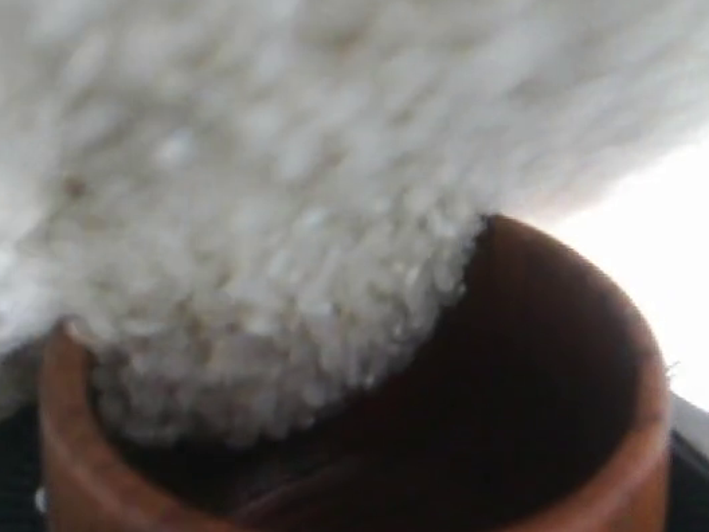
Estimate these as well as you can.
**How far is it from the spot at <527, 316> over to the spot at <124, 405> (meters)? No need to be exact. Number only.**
0.06

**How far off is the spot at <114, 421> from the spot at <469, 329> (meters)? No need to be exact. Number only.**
0.06

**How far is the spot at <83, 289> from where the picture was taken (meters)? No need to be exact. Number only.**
0.08

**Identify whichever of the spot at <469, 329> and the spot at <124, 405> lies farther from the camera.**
spot at <469, 329>

